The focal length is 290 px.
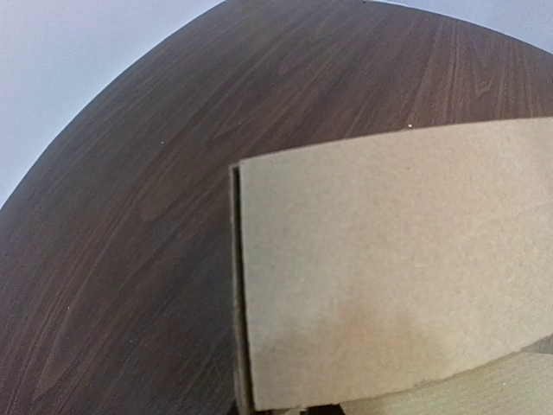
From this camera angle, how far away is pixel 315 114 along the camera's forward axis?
0.223 meters

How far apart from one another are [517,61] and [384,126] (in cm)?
25.8

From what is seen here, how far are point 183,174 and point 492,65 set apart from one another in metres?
0.353

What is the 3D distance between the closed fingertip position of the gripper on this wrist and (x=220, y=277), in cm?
8.2

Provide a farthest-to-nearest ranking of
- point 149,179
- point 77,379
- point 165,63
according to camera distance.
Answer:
point 165,63, point 149,179, point 77,379

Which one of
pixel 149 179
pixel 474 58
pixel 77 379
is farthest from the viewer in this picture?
pixel 474 58

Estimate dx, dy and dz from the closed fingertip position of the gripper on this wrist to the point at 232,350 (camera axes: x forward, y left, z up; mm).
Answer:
(48, 29, -18)

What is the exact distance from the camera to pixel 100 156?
24.1cm

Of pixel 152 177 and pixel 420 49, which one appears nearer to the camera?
pixel 152 177

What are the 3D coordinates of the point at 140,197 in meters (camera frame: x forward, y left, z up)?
(0.205, 0.110, 0.014)

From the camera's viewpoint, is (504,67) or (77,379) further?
(504,67)

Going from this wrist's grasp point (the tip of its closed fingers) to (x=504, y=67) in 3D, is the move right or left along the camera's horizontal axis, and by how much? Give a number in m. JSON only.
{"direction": "right", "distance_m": 0.261}

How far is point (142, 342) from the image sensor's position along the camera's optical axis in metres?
0.147

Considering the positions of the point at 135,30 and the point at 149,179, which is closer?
the point at 149,179

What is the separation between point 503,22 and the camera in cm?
27.8

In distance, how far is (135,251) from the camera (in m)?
0.181

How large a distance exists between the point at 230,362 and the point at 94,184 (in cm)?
19.5

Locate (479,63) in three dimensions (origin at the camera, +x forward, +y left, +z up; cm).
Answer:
(25.1, -22.6, 17.6)

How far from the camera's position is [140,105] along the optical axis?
0.275m

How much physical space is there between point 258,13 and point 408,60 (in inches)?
9.89

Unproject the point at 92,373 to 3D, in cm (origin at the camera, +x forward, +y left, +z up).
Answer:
(13.8, 12.2, -10.0)

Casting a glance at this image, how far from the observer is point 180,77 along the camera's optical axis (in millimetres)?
292

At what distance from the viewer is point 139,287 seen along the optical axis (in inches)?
6.55

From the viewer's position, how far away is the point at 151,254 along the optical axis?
0.582 ft

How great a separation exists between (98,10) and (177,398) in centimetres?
46.5

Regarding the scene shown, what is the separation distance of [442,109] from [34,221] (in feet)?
1.293

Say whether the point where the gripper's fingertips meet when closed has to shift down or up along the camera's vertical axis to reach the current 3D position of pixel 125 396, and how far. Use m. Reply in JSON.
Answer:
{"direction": "down", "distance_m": 0.052}
